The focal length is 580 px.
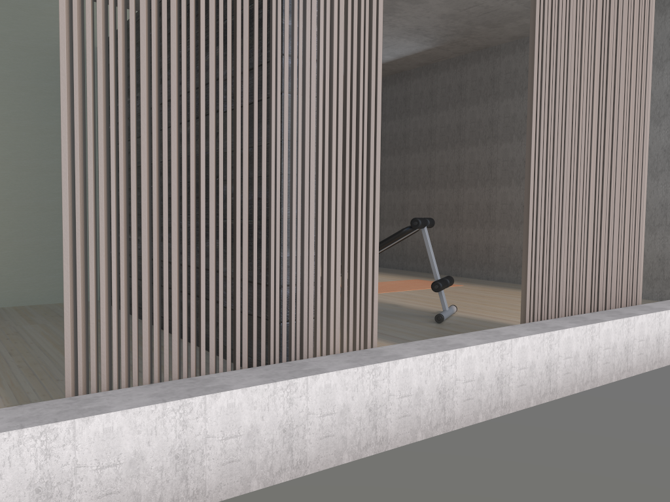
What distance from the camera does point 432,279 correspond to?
701 centimetres

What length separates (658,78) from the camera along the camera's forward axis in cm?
533

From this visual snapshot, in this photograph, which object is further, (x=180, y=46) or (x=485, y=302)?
(x=485, y=302)

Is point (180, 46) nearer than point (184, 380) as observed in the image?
No

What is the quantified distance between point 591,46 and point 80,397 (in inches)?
111

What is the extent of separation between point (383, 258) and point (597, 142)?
5.53 meters

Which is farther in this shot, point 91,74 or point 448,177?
point 448,177

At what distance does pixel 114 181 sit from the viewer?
161cm

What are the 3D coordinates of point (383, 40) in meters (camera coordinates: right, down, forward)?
(0.55, -2.41, 6.63)

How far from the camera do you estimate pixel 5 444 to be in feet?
4.27

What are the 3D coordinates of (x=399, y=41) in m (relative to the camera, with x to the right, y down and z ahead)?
(0.74, -2.41, 6.68)

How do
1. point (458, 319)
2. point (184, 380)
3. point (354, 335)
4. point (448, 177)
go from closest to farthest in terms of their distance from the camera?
1. point (184, 380)
2. point (354, 335)
3. point (458, 319)
4. point (448, 177)

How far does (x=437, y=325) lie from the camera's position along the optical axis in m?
4.03

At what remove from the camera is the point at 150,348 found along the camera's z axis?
1728 millimetres

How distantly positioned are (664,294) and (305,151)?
4.66 metres

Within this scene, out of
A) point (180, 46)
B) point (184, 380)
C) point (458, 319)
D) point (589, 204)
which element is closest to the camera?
point (184, 380)

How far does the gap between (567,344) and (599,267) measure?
721 mm

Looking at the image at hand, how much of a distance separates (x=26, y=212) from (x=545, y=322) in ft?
13.1

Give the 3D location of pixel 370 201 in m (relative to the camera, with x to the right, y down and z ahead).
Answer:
(0.13, -0.18, 2.16)

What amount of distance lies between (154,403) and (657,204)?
17.2ft

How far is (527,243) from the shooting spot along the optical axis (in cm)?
275

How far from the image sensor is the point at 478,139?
703 centimetres

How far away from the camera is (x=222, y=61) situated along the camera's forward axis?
1.78 meters
